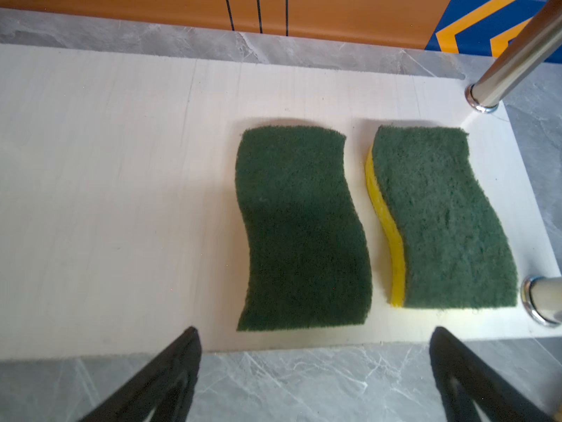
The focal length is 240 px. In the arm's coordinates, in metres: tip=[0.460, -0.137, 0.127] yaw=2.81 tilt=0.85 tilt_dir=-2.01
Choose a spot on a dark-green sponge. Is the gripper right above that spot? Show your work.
Dark-green sponge: pixel (309, 287)
Where the gripper would land: (305, 332)
Error right in the picture ≈ 0.000 m
Error up in the picture ≈ 0.021 m
Picture right, in the arm's axes = (cos(yaw), sin(yaw)) = (cos(2.81), sin(2.81)) = (-0.946, 0.326)
Picture up, in the arm's axes = (-sin(yaw), cos(yaw)) = (-0.326, -0.946)
Move = error right × picture right + error up × picture up = 0.000 × (-0.946, 0.326) + 0.021 × (-0.326, -0.946) = (-0.007, -0.020) m
Target = tip + move = (0.460, -0.137) + (-0.007, -0.020) = (0.453, -0.157) m
Length of the move = √((-0.007)² + (-0.020)²) = 0.021 m
Lined up (within 0.02 m)? 0.021 ≥ 0.02, so no
